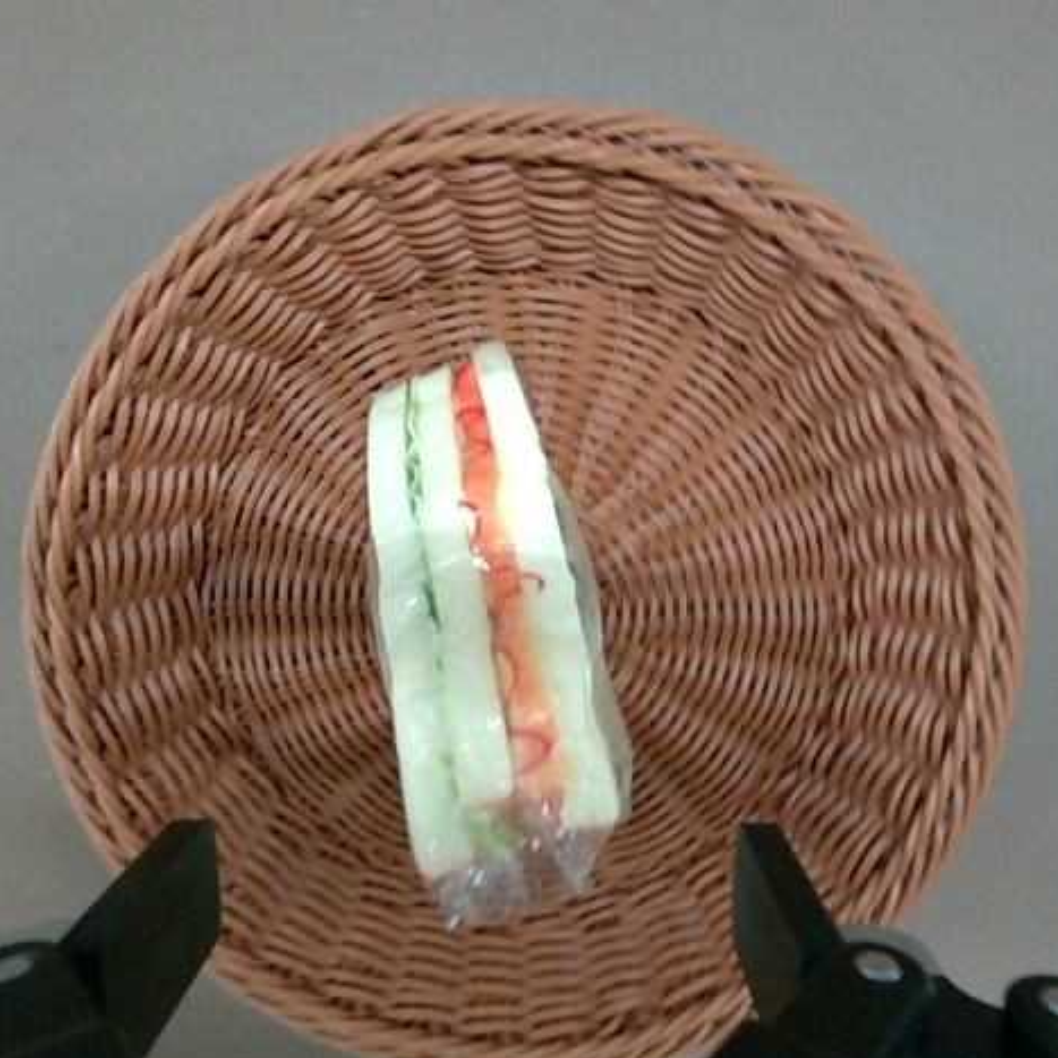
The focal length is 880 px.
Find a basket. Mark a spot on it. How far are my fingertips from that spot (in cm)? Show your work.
Where the fingertips would meet: pixel (482, 837), depth ≈ 16.3 cm
Basket: pixel (791, 454), depth ≈ 29.1 cm
Forward = object depth − fingertip depth = 29.1 − 16.3 = 12.8 cm
Right of the fingertips ≈ 9.3 cm
Down from the fingertips ≈ -8.6 cm
Straight-line distance = √(forward² + right² + down²) = √(12.8² + 9.3² + (-8.6)²) = 18.0 cm
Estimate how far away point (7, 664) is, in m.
0.312
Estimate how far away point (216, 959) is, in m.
0.272
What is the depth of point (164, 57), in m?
0.285
